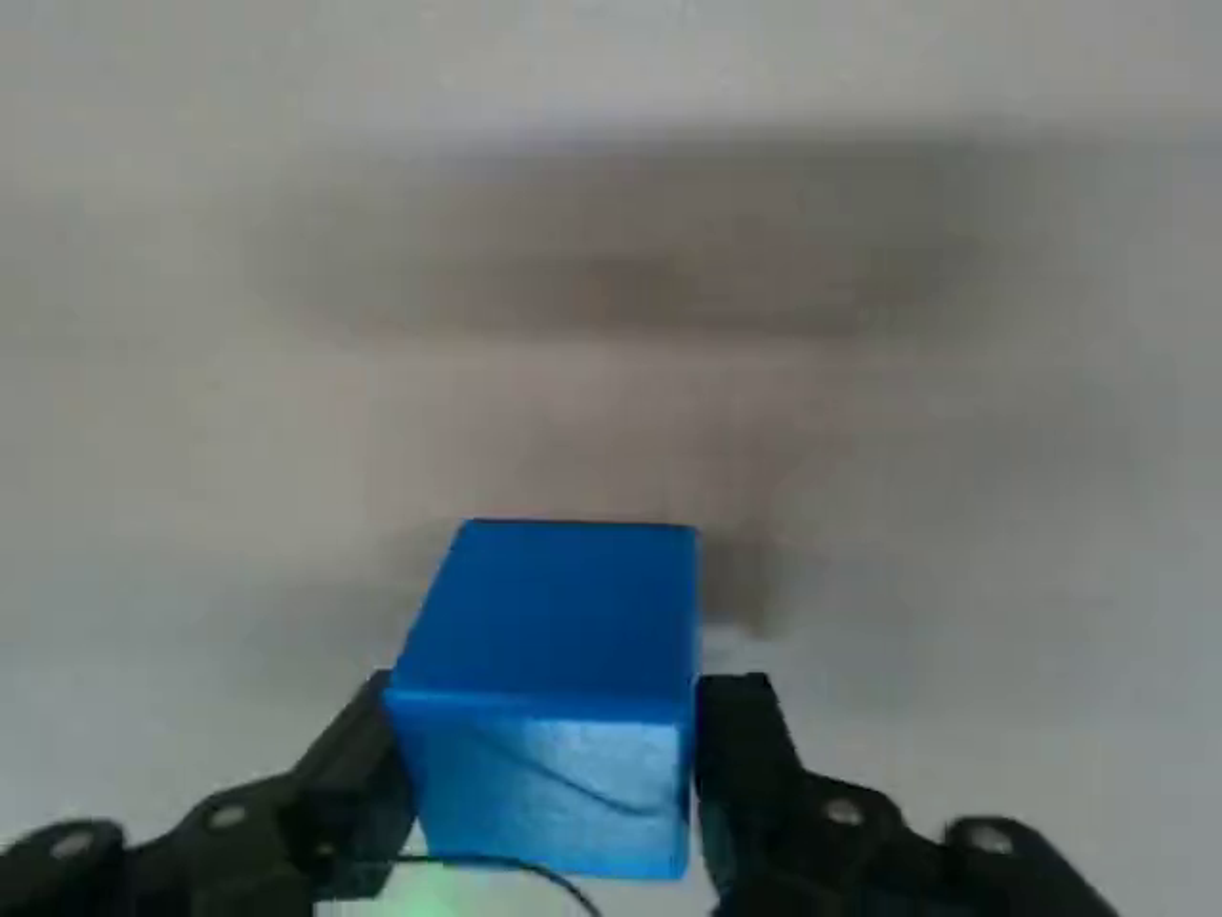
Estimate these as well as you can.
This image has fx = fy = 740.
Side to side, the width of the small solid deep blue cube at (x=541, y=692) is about 4.8 cm.
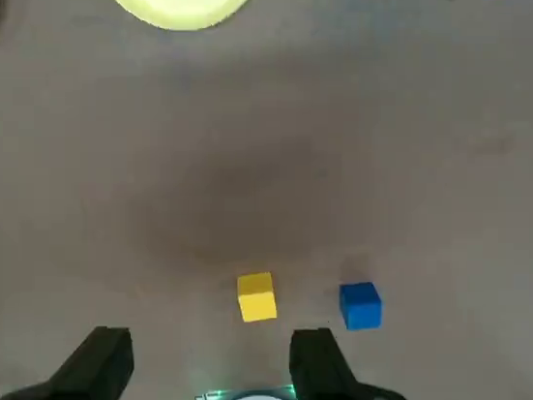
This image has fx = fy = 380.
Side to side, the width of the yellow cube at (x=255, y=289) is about 5.0 cm.
